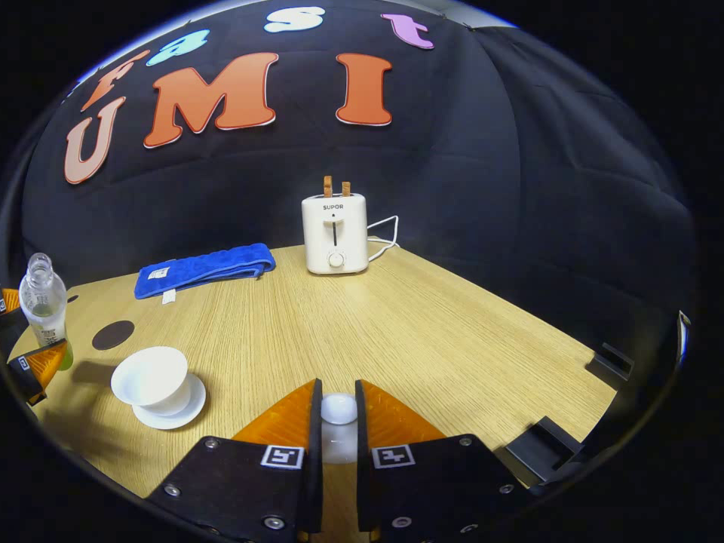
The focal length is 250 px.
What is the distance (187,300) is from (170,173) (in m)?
0.427

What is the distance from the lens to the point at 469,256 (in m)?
0.794

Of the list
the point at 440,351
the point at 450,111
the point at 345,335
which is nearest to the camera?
the point at 440,351

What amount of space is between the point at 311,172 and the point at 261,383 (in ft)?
2.060

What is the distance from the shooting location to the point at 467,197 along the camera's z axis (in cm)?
73.4

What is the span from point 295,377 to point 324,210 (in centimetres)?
35.0

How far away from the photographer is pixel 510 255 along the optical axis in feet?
2.359

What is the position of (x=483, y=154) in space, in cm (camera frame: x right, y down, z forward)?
(42.0, -44.2, 65.4)

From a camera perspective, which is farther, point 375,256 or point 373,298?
point 375,256

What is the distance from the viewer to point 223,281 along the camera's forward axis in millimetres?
485

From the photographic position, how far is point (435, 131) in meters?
0.700

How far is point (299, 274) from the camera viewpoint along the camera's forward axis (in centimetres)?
52.6

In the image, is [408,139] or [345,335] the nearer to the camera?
[345,335]

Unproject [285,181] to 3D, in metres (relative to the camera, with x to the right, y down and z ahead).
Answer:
(-0.209, -0.292, 0.618)

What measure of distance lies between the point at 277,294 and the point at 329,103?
0.631 m

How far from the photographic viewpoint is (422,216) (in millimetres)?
835

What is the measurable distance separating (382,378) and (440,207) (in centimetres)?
72.3

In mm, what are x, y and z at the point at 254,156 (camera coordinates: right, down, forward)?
(-284, -365, 550)

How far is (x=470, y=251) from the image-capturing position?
2.585 ft

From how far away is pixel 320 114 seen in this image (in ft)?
1.837

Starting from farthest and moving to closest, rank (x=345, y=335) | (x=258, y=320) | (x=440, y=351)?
1. (x=258, y=320)
2. (x=345, y=335)
3. (x=440, y=351)

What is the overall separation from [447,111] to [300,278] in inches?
31.98

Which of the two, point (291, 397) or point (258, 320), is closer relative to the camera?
point (291, 397)
